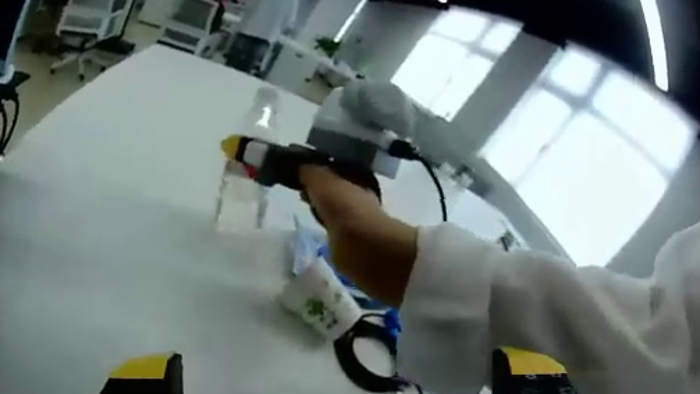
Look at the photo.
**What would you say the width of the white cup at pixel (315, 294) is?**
79mm

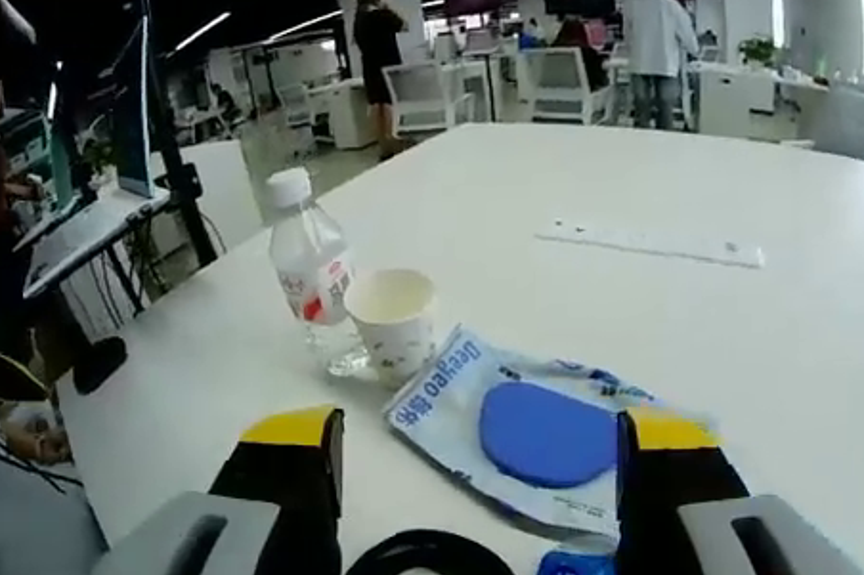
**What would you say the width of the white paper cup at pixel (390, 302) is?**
53mm

